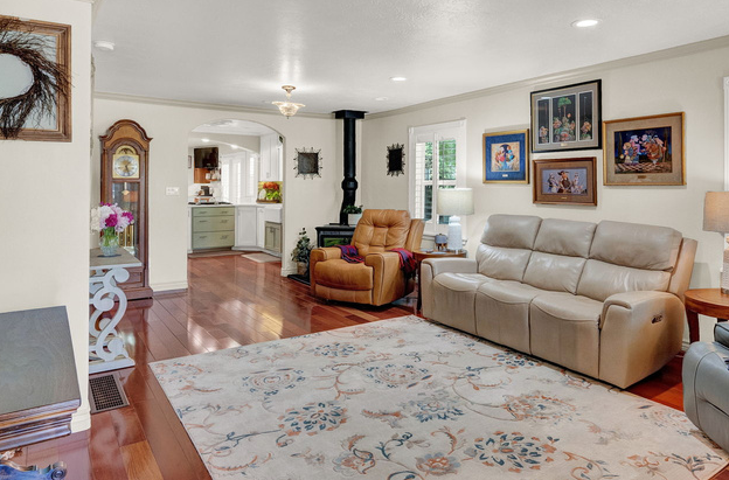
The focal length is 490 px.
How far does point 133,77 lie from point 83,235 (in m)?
2.88

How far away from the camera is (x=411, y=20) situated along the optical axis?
3.12m

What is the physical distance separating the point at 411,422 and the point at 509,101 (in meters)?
3.62

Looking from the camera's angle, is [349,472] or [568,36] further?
[568,36]

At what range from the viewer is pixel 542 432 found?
267 centimetres

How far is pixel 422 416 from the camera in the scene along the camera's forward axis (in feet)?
9.64

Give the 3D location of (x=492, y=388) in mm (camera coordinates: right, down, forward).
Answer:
(878, 988, 3280)

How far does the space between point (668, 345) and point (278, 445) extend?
273cm

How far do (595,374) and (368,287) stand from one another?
2.78 m

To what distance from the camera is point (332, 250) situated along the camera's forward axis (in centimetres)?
600

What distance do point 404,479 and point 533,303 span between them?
1878mm

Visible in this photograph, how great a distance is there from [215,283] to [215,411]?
4264mm

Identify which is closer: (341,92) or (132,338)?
(132,338)

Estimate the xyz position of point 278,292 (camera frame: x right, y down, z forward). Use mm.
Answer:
(-1059, 657, 6537)

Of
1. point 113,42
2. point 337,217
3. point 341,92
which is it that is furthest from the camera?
point 337,217

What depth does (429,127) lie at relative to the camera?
629 cm

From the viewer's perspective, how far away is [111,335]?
171 inches

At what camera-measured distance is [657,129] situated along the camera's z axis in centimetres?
373

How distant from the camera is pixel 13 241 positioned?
266cm

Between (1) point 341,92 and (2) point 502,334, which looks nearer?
(2) point 502,334

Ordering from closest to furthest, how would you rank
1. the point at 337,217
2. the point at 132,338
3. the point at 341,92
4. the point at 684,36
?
the point at 684,36, the point at 132,338, the point at 341,92, the point at 337,217

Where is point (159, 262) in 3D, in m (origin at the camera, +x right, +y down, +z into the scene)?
(-2.55, 0.26, 6.58)

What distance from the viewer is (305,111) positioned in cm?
731
